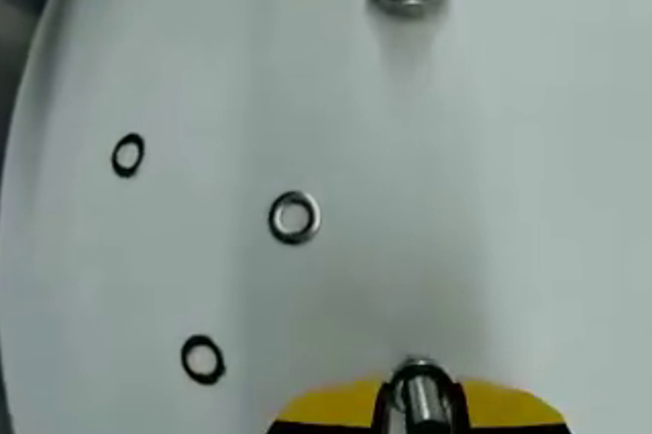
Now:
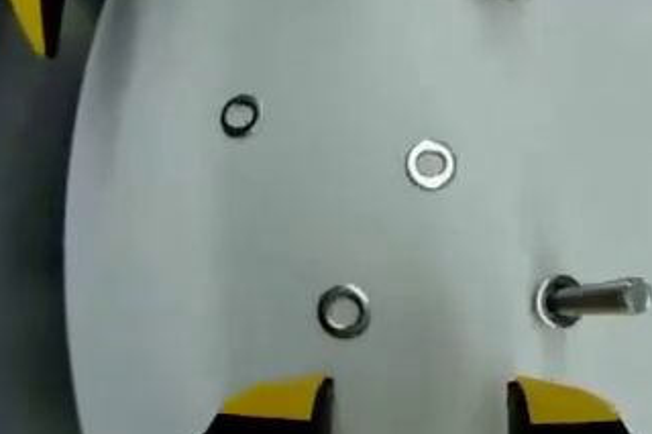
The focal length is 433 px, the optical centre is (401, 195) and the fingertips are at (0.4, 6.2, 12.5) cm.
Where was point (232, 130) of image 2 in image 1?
[121, 170]
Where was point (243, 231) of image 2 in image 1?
[125, 270]
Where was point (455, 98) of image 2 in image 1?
[342, 136]
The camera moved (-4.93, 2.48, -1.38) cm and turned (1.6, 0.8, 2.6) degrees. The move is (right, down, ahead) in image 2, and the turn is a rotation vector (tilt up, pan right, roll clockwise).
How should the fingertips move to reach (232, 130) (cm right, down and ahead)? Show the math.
In image 1: (121, 170)
Lens distortion: too large to triangulate
Estimated depth ≈ 16.6 cm
Right of the camera ≈ -6.9 cm
Down from the camera ≈ -2.6 cm
Offset = (right, down, depth) - fingertips = (-6.9, -2.6, 16.6) - (0.4, 6.2, 12.5) = (-7.3, -8.8, 4.1) cm
Would the fingertips close on that exact spot? no
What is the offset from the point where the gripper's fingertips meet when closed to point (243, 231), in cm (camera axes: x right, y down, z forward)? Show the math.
In image 1: (125, 270)
Lens distortion: too large to triangulate
Estimated depth ≈ 15.6 cm
Right of the camera ≈ -6.0 cm
Down from the camera ≈ 1.4 cm
Offset = (right, down, depth) - fingertips = (-6.0, 1.4, 15.6) - (0.4, 6.2, 12.5) = (-6.4, -4.8, 3.1) cm
Would the fingertips close on that exact spot? no
